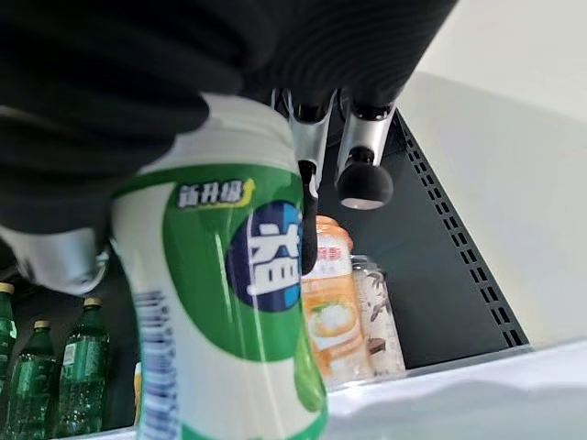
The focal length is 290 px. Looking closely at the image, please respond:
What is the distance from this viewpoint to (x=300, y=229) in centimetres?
7.9

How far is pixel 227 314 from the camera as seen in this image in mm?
66

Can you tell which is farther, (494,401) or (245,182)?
(494,401)

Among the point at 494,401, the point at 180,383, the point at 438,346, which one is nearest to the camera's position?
the point at 180,383

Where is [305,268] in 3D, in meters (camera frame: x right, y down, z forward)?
(0.012, 0.015, 0.129)

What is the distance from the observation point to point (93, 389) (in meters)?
0.417

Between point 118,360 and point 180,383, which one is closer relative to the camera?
point 180,383

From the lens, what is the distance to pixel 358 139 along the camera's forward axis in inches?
4.62

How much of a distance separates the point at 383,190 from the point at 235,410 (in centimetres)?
8.9

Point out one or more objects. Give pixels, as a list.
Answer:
- canister (228, 322)

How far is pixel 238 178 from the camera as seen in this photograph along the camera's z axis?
0.067 metres

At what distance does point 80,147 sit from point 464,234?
0.401m

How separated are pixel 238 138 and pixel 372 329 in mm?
255

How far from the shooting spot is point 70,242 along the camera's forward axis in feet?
0.216

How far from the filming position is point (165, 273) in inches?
2.59

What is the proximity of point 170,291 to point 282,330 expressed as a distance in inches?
1.12

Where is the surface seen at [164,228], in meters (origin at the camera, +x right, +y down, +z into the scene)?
(-0.026, -0.001, 0.066)

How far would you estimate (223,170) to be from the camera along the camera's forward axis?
6.6cm
